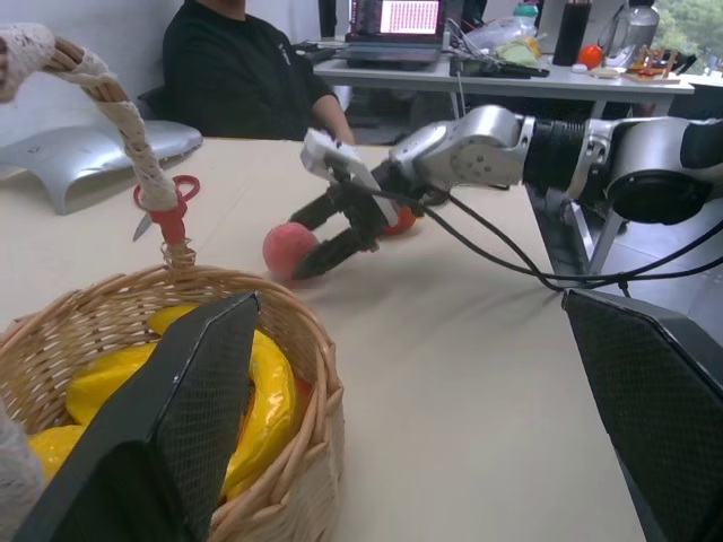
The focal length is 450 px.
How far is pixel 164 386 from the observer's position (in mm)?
63

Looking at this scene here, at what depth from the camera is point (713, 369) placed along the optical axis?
0.062m

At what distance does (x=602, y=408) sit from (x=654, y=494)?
0.75 inches

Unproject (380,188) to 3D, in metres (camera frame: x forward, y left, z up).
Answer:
(0.426, -0.022, 0.082)

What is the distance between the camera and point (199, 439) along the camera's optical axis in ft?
0.225

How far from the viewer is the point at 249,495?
15.8cm

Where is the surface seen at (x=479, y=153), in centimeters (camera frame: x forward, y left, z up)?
(37.8, -10.4, 10.3)

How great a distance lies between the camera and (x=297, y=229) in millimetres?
433

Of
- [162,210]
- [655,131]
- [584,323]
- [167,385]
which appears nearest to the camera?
[167,385]

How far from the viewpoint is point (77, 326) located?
0.301 meters

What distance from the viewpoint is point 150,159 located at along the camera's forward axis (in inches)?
9.63

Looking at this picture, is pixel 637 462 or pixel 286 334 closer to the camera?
pixel 637 462

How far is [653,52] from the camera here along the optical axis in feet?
4.443

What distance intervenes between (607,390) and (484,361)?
11.60 inches

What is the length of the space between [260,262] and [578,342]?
43.5cm

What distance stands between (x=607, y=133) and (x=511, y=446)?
10.10 inches

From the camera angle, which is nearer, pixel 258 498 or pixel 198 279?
pixel 258 498

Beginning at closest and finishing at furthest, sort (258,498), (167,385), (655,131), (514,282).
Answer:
(167,385), (258,498), (655,131), (514,282)

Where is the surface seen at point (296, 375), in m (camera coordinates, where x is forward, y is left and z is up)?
(0.281, 0.038, -0.064)

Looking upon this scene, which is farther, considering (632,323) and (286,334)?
(286,334)

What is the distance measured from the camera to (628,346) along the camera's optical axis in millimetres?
78

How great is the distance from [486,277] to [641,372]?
0.393 m

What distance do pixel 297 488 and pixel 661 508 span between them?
138mm
